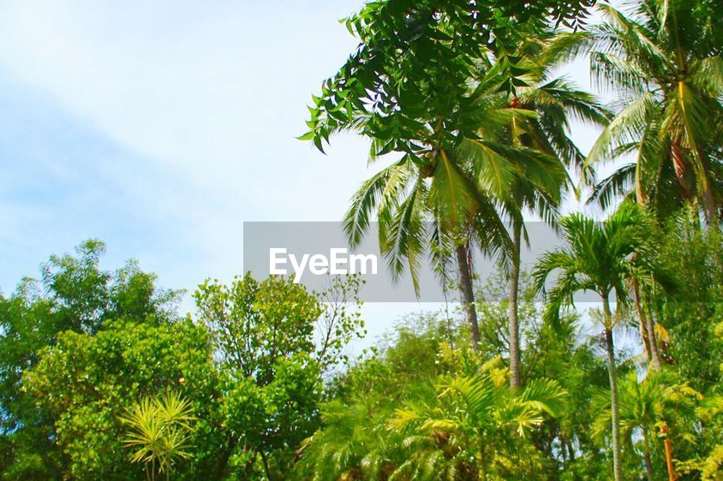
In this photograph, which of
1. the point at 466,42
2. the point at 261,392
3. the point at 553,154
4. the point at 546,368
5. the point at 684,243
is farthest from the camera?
the point at 546,368

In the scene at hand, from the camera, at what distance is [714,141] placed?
19.9m

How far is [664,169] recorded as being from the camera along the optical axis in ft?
68.2

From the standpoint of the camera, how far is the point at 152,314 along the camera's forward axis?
2414 centimetres

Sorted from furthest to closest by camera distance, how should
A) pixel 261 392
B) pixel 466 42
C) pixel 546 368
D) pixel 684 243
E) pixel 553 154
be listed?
pixel 546 368 → pixel 553 154 → pixel 684 243 → pixel 261 392 → pixel 466 42

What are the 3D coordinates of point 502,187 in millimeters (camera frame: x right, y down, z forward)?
(3237, -1209, 18051)

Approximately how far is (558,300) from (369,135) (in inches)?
434

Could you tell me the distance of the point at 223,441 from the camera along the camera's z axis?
1537cm

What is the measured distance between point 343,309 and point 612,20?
10.1 m

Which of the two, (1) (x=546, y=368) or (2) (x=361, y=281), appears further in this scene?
(1) (x=546, y=368)

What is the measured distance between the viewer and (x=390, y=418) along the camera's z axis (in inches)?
517

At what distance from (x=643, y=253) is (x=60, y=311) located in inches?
692

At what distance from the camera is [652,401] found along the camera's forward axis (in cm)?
1234

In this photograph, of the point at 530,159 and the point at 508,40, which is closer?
the point at 508,40

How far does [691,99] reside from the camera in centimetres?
1843

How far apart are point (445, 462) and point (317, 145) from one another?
10216 mm

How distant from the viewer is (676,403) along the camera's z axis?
495 inches

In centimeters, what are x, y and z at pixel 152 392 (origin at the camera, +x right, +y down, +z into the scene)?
(-440, 321, 1688)

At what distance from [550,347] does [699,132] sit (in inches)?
390

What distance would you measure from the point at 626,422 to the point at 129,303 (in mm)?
16190

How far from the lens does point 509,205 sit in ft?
67.1

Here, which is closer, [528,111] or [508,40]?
[508,40]

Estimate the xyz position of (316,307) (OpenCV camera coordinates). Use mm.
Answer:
(-970, 1466, 17288)
